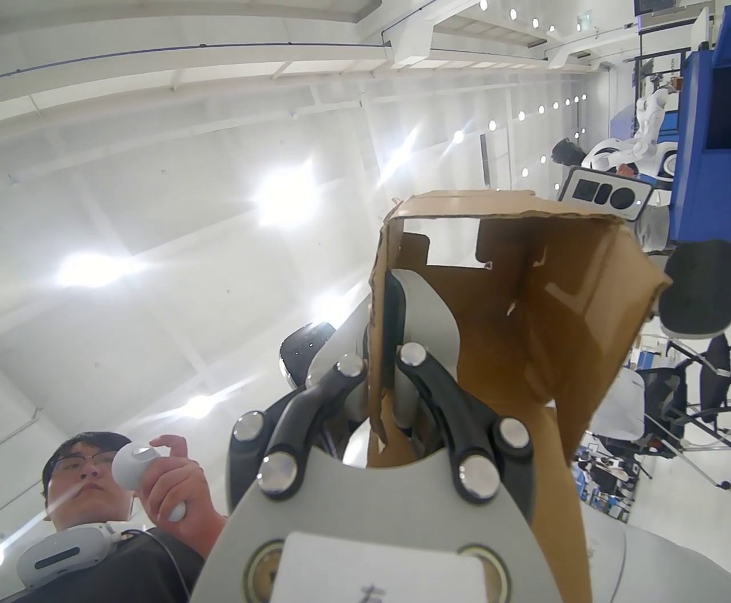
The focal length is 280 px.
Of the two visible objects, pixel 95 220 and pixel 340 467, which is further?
pixel 95 220

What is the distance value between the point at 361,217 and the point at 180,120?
8.684 feet

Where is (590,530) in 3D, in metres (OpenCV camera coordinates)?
(0.287, 0.344, 0.354)

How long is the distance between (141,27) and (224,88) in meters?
0.964

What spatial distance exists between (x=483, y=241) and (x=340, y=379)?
0.136m

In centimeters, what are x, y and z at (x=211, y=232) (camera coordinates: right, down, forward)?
(-212.0, -66.3, 328.2)

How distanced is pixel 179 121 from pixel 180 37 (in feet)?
2.785

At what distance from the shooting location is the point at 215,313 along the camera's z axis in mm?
3407

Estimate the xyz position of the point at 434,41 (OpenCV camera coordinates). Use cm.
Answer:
(89.0, -419.5, 457.9)

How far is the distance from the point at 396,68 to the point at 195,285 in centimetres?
459.0

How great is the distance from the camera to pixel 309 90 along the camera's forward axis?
374.8 centimetres

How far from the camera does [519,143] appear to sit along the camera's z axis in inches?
248.67

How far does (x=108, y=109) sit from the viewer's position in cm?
252.6

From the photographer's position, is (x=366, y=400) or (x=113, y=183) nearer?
(x=366, y=400)

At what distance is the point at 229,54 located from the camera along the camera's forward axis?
278.0 centimetres

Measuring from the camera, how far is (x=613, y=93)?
6076mm

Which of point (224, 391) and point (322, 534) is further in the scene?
point (224, 391)

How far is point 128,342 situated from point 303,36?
14.569 feet

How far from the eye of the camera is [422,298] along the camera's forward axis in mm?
104

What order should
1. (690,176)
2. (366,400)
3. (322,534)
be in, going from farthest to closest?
1. (690,176)
2. (366,400)
3. (322,534)

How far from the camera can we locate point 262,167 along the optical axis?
353.2 cm

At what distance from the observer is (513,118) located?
6.130 meters

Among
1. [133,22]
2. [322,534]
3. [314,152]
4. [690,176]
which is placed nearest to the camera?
[322,534]
